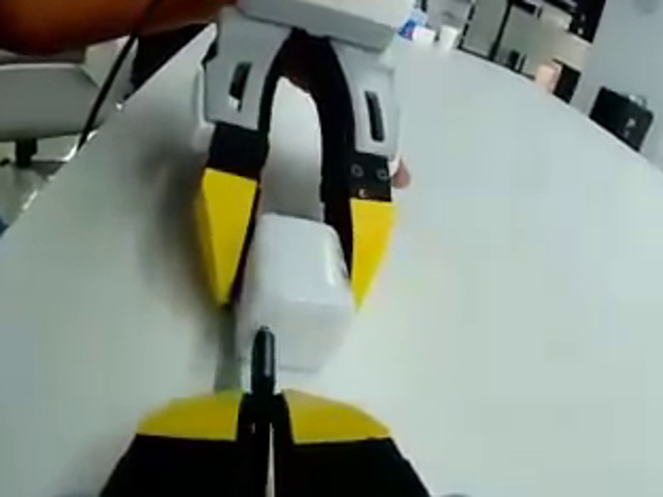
Checking: how far is the spot at pixel (583, 417) from my camera right now? Answer in inches. Reply in plain English.
Answer: Somewhere near 7.2 inches.
Along the viewing direction, how far away is the spot at pixel (377, 440)? Answer in inches. Reply in plain English.
Answer: Estimated at 3.8 inches.
Which is further into the scene, the spot at pixel (457, 179) or the spot at pixel (385, 134)? Reply in plain English.
Answer: The spot at pixel (457, 179), by depth.
What's the camera's distance to the spot at pixel (15, 79)? Answer in inches. Reply in plain English.
Answer: Maybe 39.2 inches.
distance the spot at pixel (385, 134) and the spot at pixel (377, 440)
Answer in inches. Reply in plain English.
Answer: It's about 5.8 inches.
is the spot at pixel (239, 366) further away than 11 inches from cam
Answer: no
Depth reading at the spot at pixel (451, 468)? Answer in inches. Reply in plain English.
Answer: Close to 5.8 inches.
